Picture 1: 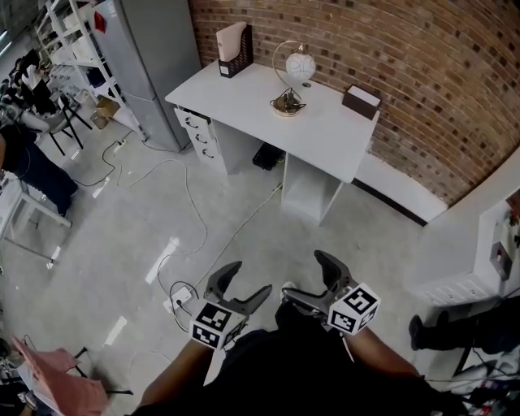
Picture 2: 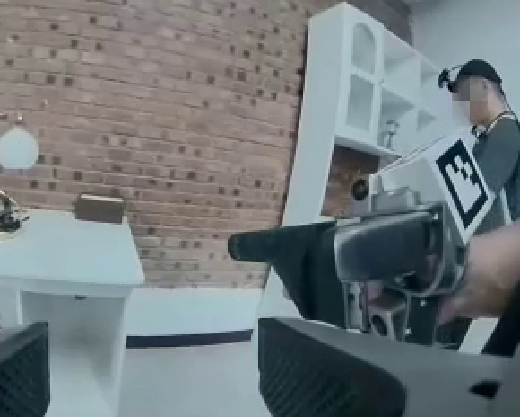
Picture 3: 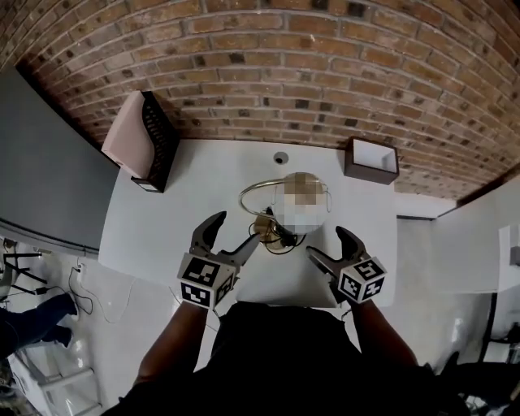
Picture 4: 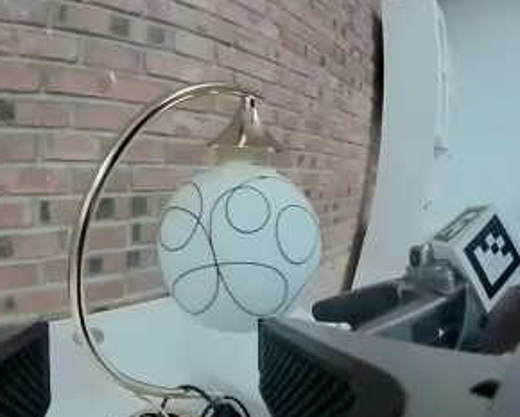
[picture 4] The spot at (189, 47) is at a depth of 51 cm.
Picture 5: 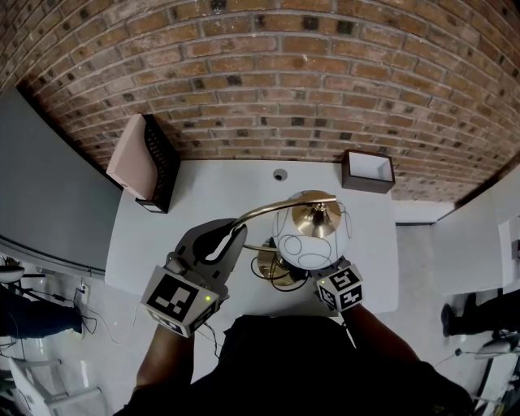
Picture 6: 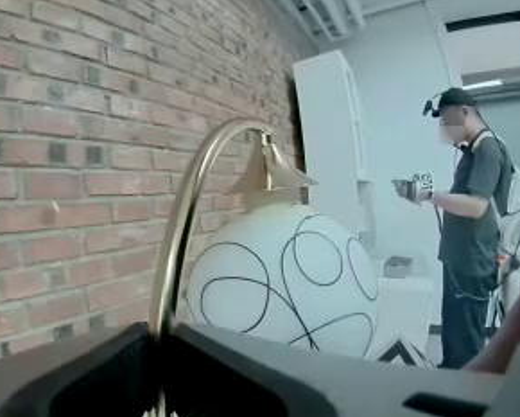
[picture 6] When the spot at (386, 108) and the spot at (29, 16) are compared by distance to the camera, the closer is the spot at (29, 16).
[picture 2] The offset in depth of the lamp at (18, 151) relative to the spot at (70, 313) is -45 cm.
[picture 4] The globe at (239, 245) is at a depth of 17 cm.
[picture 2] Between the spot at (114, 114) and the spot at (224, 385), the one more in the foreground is the spot at (114, 114).
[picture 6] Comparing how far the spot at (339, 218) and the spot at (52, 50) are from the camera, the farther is the spot at (339, 218).
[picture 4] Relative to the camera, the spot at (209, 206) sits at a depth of 17 cm.
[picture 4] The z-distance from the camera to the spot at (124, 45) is 40 cm.
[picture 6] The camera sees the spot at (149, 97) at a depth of 59 cm.
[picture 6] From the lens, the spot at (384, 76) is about 222 cm away.
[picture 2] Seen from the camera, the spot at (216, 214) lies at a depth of 139 cm.
